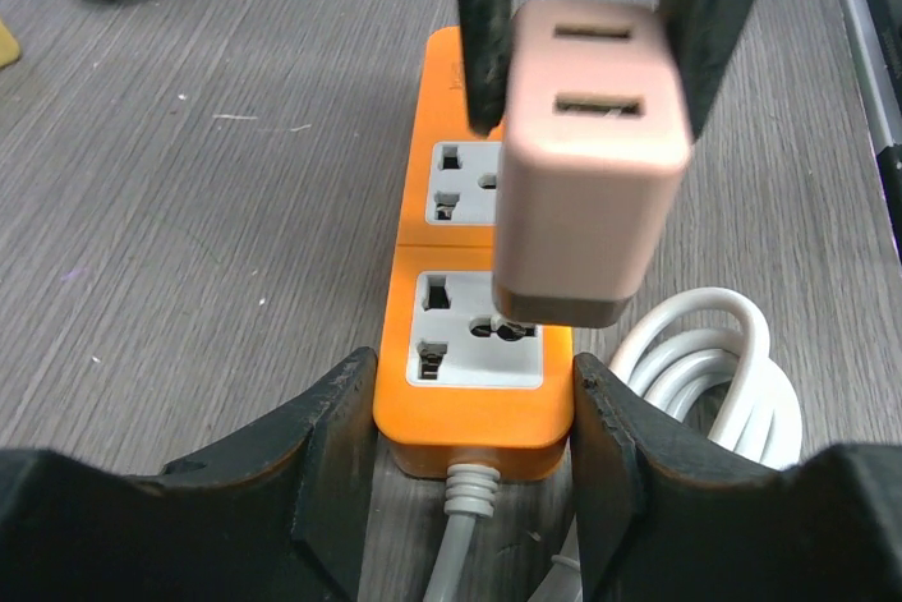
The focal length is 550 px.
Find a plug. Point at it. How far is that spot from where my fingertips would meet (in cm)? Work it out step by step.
Where the fingertips would meet: pixel (471, 365), depth ≈ 14.9 cm
Plug: pixel (598, 141), depth ≈ 7.2 cm
Ahead = object depth - fingertip depth = 7.2 - 14.9 = -7.7 cm
Right of the fingertips ≈ 1.8 cm
Down from the fingertips ≈ -3.8 cm
Straight-line distance = √(ahead² + right² + down²) = √((-7.7)² + 1.8² + (-3.8)²) = 8.8 cm
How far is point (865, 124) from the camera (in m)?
0.245
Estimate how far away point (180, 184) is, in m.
0.201
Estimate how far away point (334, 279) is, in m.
0.188
